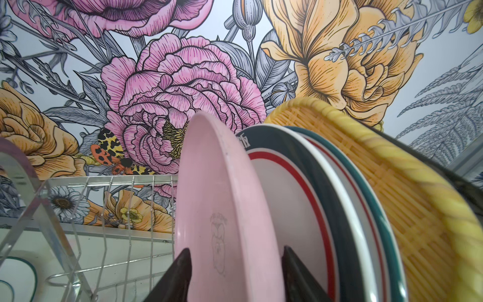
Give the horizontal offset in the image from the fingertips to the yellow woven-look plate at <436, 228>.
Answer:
3.9 inches right
